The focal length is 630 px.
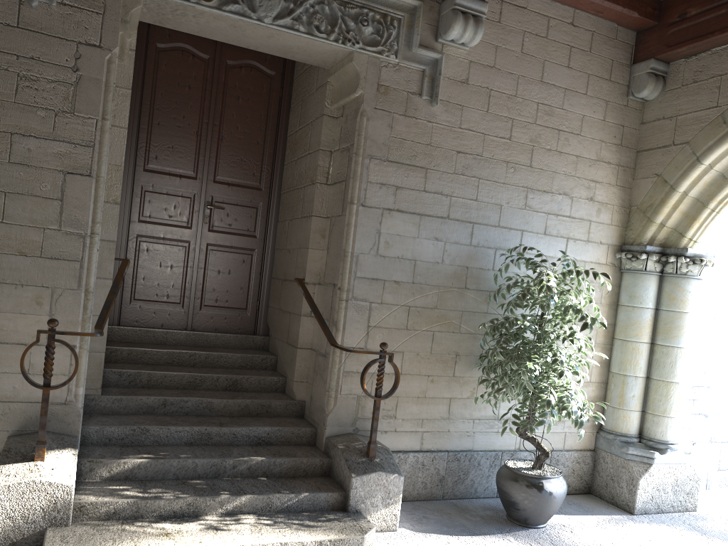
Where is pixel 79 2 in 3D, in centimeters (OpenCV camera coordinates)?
(-131, -138, 290)

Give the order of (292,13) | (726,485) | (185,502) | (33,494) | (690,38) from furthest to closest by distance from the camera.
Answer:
(726,485)
(690,38)
(292,13)
(185,502)
(33,494)

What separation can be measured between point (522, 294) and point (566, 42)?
178 centimetres

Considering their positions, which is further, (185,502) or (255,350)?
(255,350)

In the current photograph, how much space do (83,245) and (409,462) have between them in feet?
7.11

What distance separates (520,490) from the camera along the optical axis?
3.52m

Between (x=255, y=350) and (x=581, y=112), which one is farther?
(x=255, y=350)

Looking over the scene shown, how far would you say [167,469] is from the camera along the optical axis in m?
3.11

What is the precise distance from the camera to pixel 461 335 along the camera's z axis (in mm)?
3872

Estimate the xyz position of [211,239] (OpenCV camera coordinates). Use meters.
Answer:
(-1.06, -0.44, 4.39)

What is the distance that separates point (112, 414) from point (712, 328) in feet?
13.9

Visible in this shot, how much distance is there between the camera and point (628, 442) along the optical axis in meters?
4.19

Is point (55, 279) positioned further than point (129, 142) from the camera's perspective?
No

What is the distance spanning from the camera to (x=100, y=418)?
3.35 m

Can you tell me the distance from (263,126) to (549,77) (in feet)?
6.42

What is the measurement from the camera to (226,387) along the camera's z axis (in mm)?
3950

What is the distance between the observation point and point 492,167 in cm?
386

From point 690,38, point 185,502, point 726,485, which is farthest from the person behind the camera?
point 726,485

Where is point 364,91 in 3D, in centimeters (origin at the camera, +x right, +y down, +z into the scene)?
(0, -117, 349)

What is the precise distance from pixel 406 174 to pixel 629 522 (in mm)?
2525

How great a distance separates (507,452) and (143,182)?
117 inches

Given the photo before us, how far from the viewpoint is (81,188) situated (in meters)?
2.97

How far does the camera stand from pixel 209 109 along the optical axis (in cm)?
432
